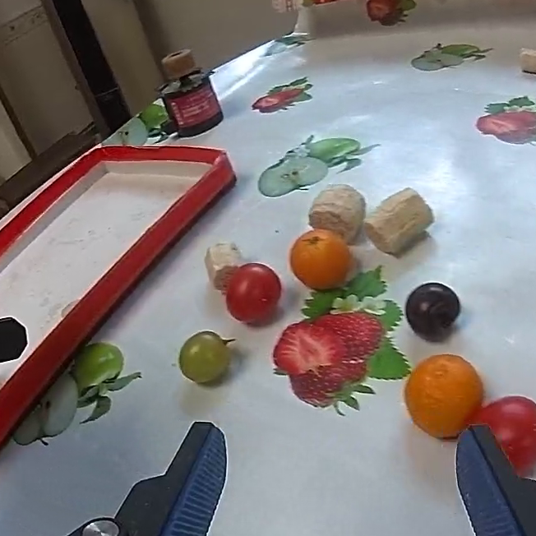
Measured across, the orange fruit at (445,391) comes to 3 cm.
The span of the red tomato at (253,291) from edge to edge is 3 cm.
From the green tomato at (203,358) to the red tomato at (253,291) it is 5 cm.
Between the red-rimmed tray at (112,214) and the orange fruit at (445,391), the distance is 36 cm.
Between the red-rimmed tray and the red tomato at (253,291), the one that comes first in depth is the red tomato.
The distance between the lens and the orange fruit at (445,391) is 20 cm.
